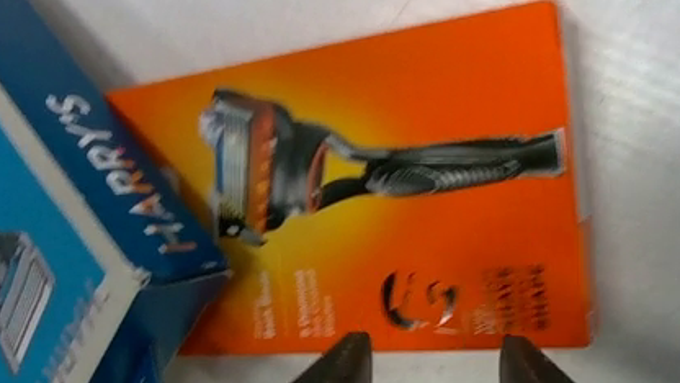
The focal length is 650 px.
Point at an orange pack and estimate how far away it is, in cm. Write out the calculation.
Location: (380, 180)
Edge pixels: (331, 46), (394, 349)
Span in the image = sqrt((394 - 331)**2 + (349 - 46)**2) = 309 px
Physical span ~ 9.6 cm
Distance from the camera = focal length * physical span / span in the image = 650 * 9.6 / 309 = 20.2 cm
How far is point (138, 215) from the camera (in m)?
0.197
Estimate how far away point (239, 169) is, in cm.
21.6
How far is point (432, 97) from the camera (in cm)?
18.8
